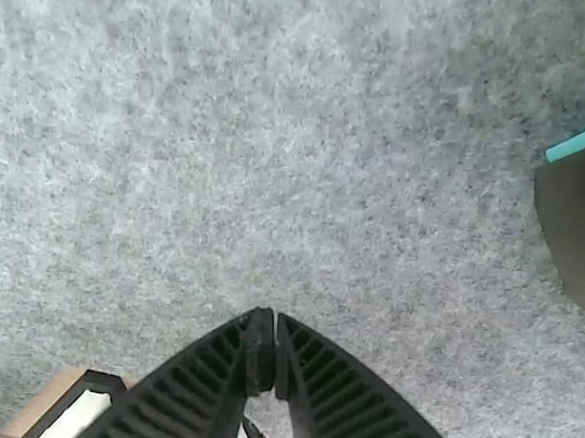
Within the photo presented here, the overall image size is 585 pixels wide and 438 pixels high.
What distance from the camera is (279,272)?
19.7cm

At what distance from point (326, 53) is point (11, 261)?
13.5cm

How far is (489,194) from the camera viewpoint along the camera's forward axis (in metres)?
0.179

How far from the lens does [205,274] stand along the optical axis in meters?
0.199

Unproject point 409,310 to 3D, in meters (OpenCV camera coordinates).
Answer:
(0.044, 0.034, 0.200)

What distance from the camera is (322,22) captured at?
0.160m

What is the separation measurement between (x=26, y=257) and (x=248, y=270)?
80 millimetres

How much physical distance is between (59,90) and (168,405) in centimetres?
11.8

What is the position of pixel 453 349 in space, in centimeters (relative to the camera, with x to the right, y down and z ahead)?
(6.2, 5.0, 20.7)

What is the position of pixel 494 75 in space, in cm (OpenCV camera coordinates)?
(6.1, -4.3, 16.3)

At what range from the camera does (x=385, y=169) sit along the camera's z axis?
0.584ft

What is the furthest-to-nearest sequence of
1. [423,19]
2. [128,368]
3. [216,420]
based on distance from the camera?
1. [128,368]
2. [423,19]
3. [216,420]

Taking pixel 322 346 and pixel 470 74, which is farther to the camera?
pixel 470 74

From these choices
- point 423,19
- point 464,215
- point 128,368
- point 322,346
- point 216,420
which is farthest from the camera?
point 128,368

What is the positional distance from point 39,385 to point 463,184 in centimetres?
18.5

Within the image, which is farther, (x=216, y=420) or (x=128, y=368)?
(x=128, y=368)

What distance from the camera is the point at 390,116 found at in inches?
6.71

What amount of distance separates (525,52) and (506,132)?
0.079ft

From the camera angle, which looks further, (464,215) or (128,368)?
(128,368)

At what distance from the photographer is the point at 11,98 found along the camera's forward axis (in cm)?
17.6

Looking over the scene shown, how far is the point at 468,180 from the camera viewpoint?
7.00 inches

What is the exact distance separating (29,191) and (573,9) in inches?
7.06

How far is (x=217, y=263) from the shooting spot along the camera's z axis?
0.196m
